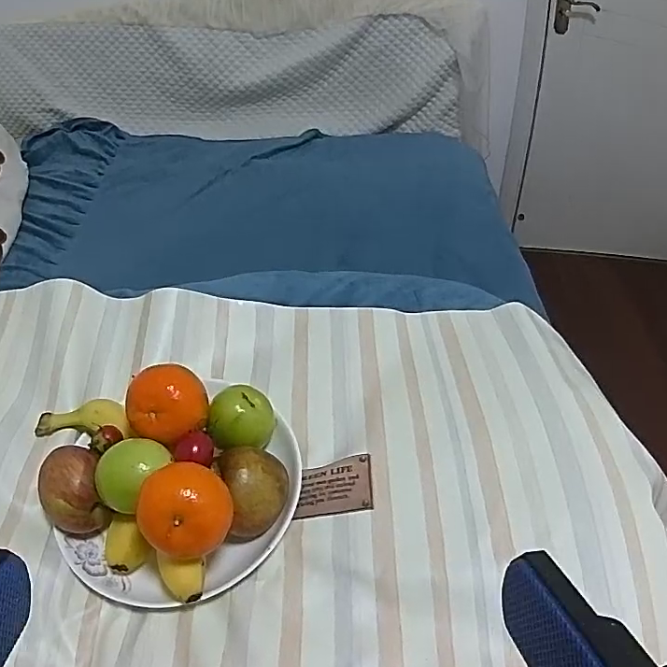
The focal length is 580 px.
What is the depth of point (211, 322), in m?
0.547
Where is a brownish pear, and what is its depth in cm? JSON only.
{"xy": [255, 489], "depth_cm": 38.4}
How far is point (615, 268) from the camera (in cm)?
181.1
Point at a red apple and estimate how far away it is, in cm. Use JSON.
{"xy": [70, 489], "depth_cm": 39.7}
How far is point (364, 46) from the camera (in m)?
1.358
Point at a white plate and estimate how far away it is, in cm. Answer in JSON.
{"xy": [283, 452], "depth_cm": 43.7}
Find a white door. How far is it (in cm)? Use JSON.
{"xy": [643, 8], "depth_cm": 117.5}
